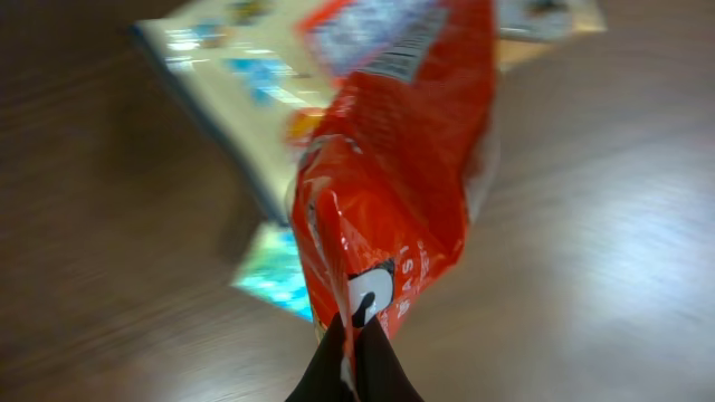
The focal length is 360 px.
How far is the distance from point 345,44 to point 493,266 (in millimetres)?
175

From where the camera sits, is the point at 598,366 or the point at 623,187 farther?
the point at 598,366

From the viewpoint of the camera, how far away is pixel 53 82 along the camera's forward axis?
22.8 cm

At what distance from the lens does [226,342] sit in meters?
0.27

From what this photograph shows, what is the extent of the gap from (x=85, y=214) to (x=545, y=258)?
320mm

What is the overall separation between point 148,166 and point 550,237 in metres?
0.28

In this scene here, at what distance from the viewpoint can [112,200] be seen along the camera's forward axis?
244 millimetres

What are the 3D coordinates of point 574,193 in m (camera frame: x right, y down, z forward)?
(0.146, -0.005, 0.242)

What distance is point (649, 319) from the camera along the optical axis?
263mm

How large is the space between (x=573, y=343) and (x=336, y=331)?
0.859 ft

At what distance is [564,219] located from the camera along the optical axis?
246 mm

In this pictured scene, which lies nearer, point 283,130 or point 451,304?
point 283,130

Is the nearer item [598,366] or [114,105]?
[114,105]

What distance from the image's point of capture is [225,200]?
0.24m

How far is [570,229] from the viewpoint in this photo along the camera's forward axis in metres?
0.25

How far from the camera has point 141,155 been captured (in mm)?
237

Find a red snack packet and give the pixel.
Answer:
(398,168)

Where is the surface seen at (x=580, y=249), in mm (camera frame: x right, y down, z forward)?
(155, 33, 251)
